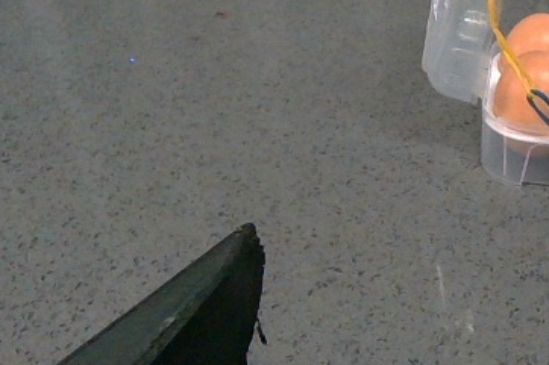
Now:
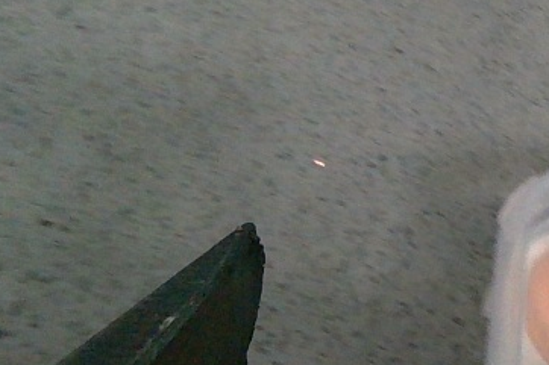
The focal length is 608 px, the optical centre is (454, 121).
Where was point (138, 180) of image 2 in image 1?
[305, 71]
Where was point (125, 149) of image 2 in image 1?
[297, 62]
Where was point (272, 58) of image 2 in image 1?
[366, 32]
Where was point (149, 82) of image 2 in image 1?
[305, 43]
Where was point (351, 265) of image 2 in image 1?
[414, 91]
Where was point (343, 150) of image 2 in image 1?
[407, 58]
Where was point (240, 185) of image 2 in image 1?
[355, 70]
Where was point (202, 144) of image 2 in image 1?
[334, 59]
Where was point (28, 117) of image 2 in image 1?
[250, 56]
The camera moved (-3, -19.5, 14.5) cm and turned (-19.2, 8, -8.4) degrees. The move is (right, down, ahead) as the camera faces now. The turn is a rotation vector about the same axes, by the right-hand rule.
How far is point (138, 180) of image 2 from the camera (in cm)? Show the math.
Same point in image 1: (305, 71)
Lens distortion: small
Without the rotation = (305, 71) rotated by (19.2, -8, 8.4) degrees = (217, -189)
Shift in y = -189 - 180 = -369 px
Pixels from centre = -189 - 121 = -310 px
Depth = (focal length * move down - pixels from centre * move ahead) / shift = (608 * (-19.5) - (-310) * 14.5) / (-369) = (-11856 - (-4495)) / (-369) = -7361 / (-369) = 19.9 cm
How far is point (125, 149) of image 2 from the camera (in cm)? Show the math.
Same point in image 1: (297, 62)
Lens distortion: small
Without the rotation = (297, 62) rotated by (19.2, -8, 8.4) degrees = (208, -202)
Shift in y = -202 - 149 = -351 px
Pixels from centre = -202 - 121 = -323 px
Depth = (focal length * move down - pixels from centre * move ahead) / shift = (608 * (-19.5) - (-323) * 14.5) / (-351) = (-11856 - (-4683.5)) / (-351) = -7172.5 / (-351) = 20.4 cm
